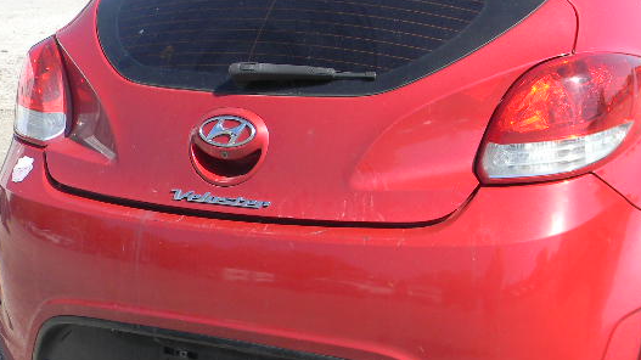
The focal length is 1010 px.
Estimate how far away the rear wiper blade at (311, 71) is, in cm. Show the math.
Edge pixels: (228, 71), (374, 72)
Actual size ≈ 28.9 cm
Size in the image = √((374 - 228)² + (72 - 71)²) = 146 px
Depth = focal length · actual size / size in the image = 1010 · 28.9 / 146 = 199.9 cm
